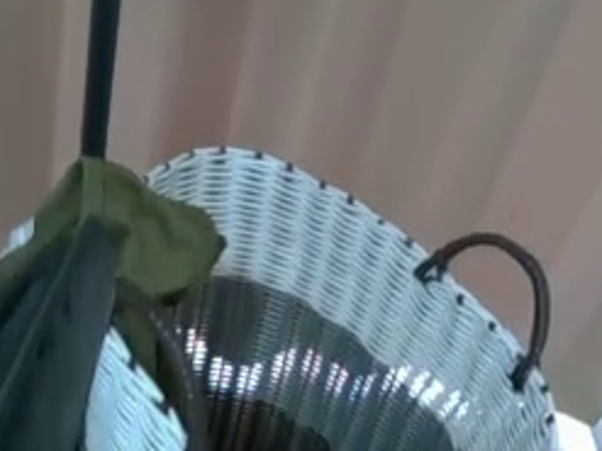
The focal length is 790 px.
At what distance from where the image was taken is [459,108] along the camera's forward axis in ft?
3.244

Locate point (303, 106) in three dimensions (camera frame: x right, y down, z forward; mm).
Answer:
(5, -141, 968)

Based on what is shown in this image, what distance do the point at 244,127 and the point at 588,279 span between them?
545 mm

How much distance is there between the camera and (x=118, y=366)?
1.579 ft

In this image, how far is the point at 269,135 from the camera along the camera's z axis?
3.233ft

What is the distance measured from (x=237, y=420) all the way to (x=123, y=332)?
0.376m

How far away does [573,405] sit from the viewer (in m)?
1.201

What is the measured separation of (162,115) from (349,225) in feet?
1.105

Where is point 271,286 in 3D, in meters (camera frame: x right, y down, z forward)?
(-0.028, 0.063, 0.795)

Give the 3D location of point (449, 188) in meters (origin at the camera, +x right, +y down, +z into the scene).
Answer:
(0.202, -0.047, 1.065)

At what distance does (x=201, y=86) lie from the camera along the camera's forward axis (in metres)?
0.937

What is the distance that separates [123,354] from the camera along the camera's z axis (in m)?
0.477

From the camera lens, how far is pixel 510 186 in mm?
1068

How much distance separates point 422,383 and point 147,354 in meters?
0.296

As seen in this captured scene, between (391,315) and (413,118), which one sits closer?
(391,315)

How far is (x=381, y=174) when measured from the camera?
1043 mm

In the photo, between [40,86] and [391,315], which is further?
[40,86]

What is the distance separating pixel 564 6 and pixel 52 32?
0.569 meters

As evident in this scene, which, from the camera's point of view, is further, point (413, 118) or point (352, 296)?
point (413, 118)

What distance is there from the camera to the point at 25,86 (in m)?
0.923

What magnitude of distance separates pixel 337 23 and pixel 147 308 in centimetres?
51.5
